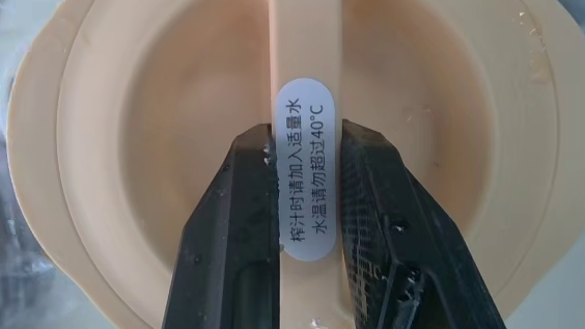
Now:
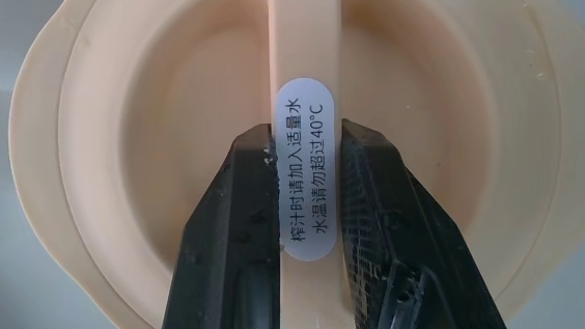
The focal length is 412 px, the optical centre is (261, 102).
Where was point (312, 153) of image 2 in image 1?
moved
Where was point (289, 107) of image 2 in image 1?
moved
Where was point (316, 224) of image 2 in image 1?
moved
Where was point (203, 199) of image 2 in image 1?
on the gripper
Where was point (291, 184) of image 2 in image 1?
moved
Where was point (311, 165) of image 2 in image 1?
moved
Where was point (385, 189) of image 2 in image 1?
on the gripper
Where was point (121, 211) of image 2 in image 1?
moved
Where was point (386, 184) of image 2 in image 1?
on the gripper
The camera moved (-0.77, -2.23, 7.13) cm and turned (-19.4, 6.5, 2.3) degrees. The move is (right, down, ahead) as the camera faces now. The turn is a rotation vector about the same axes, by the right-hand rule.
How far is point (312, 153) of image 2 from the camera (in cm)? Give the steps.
Match in image 1: it moved, so can't triangulate
Depth by eye ≈ 8.7 cm
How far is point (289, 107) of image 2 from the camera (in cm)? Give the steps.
Match in image 1: it moved, so can't triangulate
Depth by eye ≈ 8.7 cm
